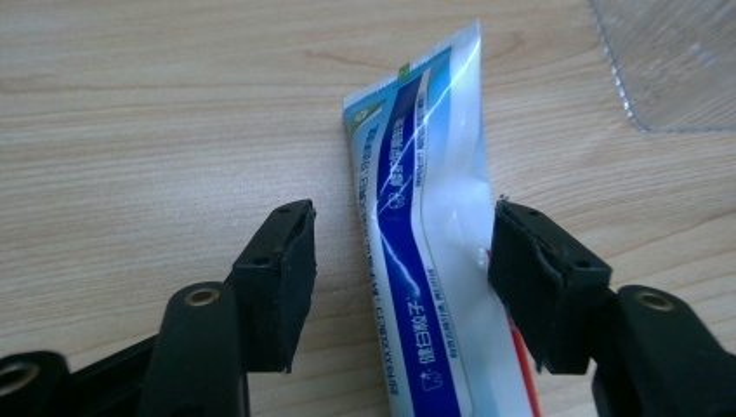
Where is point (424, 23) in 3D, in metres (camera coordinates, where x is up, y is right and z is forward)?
(0.084, 0.025, 0.170)

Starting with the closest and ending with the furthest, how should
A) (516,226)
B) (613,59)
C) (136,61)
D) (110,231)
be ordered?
(516,226) < (110,231) < (136,61) < (613,59)

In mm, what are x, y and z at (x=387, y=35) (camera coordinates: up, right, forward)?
(77, 9, 166)

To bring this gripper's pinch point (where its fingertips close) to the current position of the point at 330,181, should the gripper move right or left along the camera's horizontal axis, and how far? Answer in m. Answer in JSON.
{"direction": "left", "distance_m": 0.024}

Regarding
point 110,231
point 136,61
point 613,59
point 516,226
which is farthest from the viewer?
point 613,59

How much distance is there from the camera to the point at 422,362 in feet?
0.30

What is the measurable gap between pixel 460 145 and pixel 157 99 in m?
0.12

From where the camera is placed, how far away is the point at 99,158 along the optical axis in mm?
136

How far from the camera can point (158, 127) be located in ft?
0.47

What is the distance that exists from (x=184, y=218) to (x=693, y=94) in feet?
0.62

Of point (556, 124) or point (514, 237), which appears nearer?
point (514, 237)

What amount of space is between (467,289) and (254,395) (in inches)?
2.91

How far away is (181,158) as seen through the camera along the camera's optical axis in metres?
0.14

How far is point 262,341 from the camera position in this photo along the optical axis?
2.87 inches

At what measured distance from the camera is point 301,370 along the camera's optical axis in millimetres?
121

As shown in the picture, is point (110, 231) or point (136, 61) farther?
point (136, 61)

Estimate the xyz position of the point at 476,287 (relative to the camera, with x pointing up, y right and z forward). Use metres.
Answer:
(-0.022, 0.030, 0.103)

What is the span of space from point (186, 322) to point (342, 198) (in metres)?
0.09

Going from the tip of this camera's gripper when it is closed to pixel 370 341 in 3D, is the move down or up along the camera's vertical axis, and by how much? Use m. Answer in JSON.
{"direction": "down", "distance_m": 0.037}

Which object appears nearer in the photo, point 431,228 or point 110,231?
point 431,228

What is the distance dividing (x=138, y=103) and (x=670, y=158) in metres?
0.22

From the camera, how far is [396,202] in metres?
0.11

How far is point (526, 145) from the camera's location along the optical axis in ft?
0.51

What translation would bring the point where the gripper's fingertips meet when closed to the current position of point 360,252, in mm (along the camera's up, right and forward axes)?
(-8, -12, 21)

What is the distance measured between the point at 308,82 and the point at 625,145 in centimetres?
13.7

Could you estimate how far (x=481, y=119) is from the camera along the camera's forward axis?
0.387 feet

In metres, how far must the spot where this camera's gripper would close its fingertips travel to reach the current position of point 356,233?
0.03
